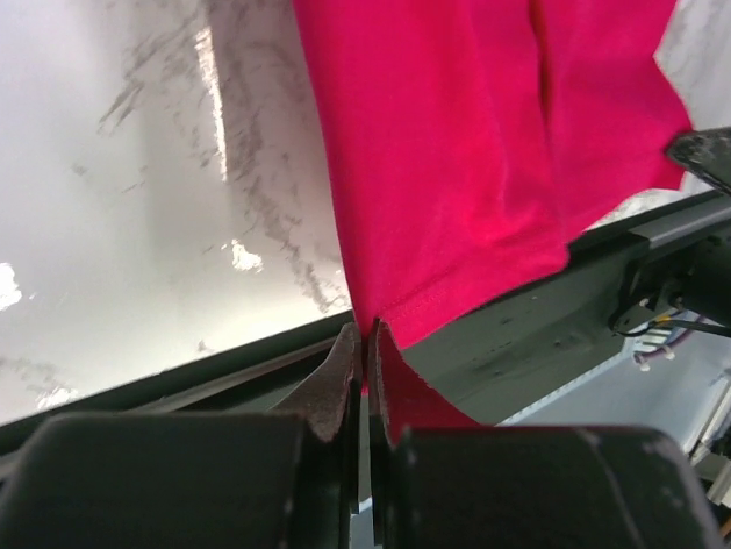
how far away is the spot at pixel 460,240 from the camera in this shot
Roughly 180 mm from the viewpoint.
Need depth of the spot at pixel 246,504 from the camera.
Close to 30 mm.
dist the spot at pixel 574,420 to the spot at pixel 299,403?
That's roughly 412 mm.
Let me know the depth of the spot at pixel 574,420.
Somewhere near 420 mm.
I'd like to know the distance between the spot at pixel 88,300 and the spot at pixel 717,285.
About 425 mm.
Determine whether the spot at pixel 151,69 or the spot at pixel 717,285 is closer to the camera.
The nearer one is the spot at pixel 151,69.
What depth would a depth sensor at the camera report for the spot at pixel 88,300?
It's about 150 mm away.
Range to the spot at pixel 299,403?
Looks like 83 mm.
